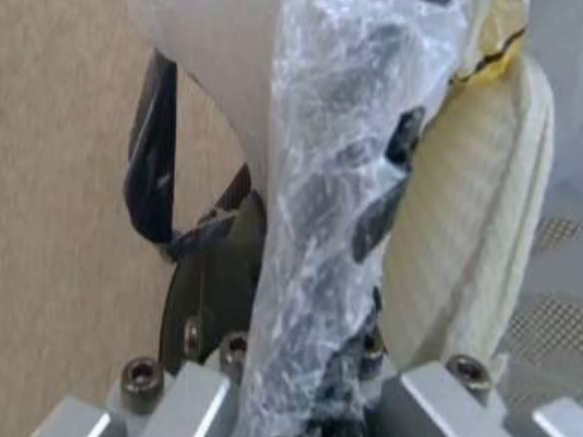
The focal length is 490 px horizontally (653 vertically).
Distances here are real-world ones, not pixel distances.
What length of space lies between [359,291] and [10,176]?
1.211 feet

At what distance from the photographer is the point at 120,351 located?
1.224ft

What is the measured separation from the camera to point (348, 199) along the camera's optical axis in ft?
0.288

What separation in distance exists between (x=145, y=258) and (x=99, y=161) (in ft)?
0.247

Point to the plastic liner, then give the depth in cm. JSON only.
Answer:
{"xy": [333, 202], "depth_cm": 8.8}

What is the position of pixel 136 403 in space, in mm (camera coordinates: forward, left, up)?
(91, 30, -27)

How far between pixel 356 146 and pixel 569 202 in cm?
16.4

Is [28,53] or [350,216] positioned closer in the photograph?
[350,216]

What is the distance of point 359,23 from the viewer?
8.6 cm

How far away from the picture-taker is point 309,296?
0.087m

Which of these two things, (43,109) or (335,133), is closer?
(335,133)

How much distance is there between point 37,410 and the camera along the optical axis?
0.334 m

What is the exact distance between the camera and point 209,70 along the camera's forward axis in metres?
0.128

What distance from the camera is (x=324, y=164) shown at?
0.087 m

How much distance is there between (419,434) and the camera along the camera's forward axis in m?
0.088

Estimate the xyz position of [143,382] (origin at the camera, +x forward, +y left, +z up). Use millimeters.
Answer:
(93, 29, -25)

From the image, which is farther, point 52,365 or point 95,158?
point 95,158
